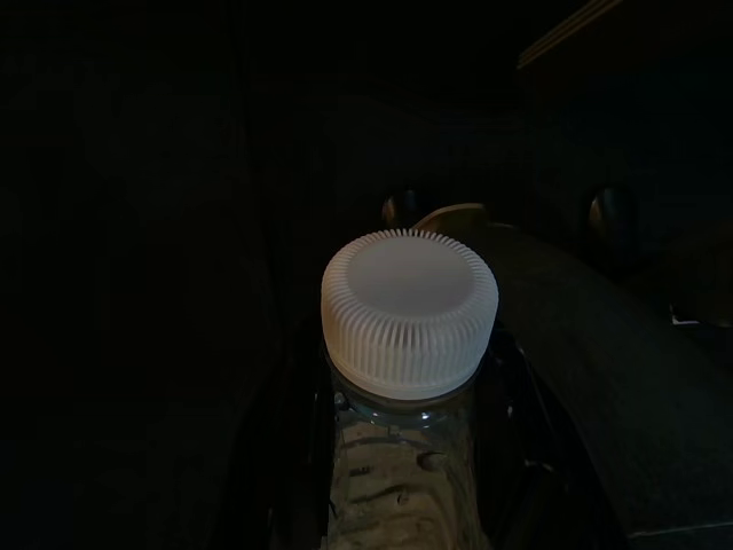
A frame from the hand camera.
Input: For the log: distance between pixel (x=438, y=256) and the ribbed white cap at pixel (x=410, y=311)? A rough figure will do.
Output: 16 mm
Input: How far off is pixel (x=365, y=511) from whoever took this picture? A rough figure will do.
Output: 86 mm
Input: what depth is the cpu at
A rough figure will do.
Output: no cpu in view
